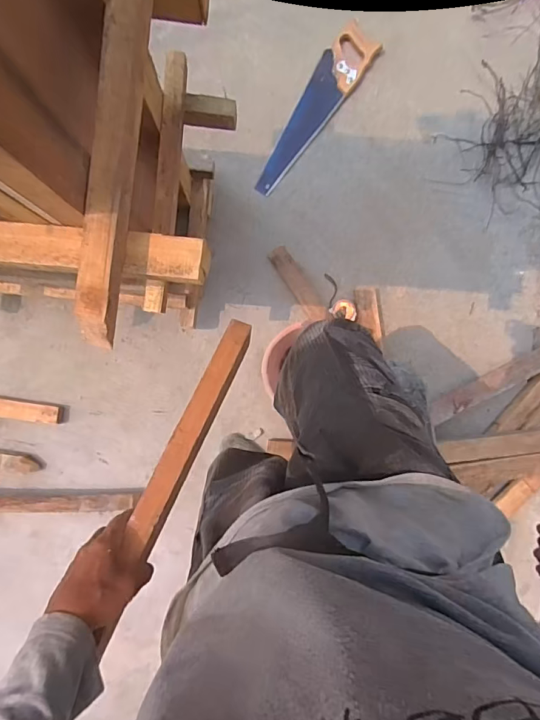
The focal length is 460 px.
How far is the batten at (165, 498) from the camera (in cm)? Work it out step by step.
Endpoints: (249, 326), (98, 645)
Real size ≈ 47.0 cm
Size in the image = √((249 − 98)² + (645 − 326)²) = 353 px
Depth = focal length × real size / size in the image = 460 × 47.0 / 353 = 61.2 cm
